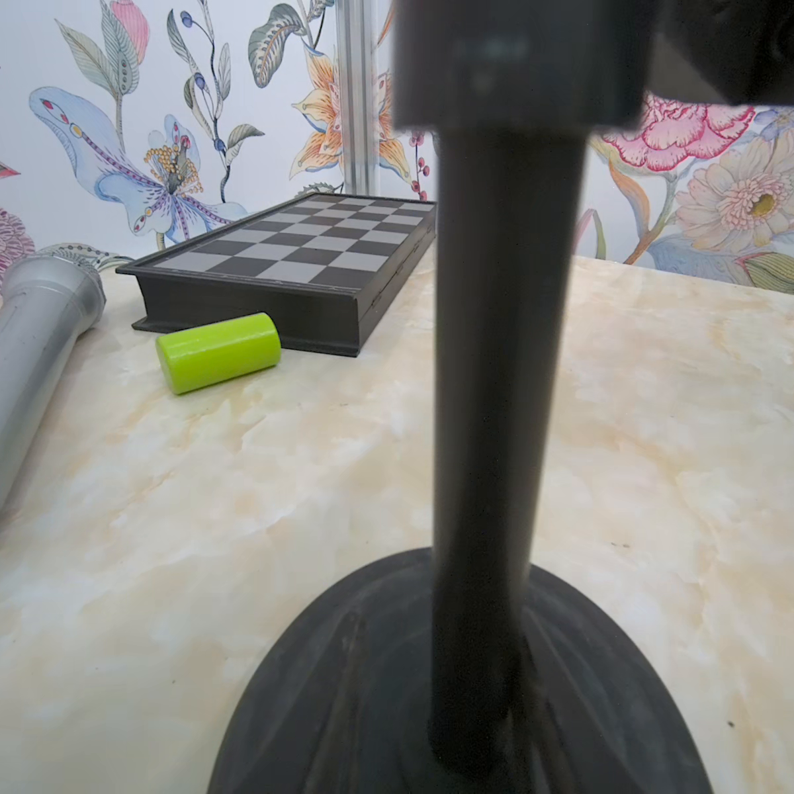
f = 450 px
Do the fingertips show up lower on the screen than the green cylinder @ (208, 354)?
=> yes
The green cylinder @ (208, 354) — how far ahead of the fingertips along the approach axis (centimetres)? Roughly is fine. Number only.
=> 15
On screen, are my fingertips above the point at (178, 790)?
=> yes
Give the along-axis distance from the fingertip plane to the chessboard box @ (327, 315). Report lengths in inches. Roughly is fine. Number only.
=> 8
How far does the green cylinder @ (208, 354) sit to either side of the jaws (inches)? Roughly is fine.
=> 5 to the left
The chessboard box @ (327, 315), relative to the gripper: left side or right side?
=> left
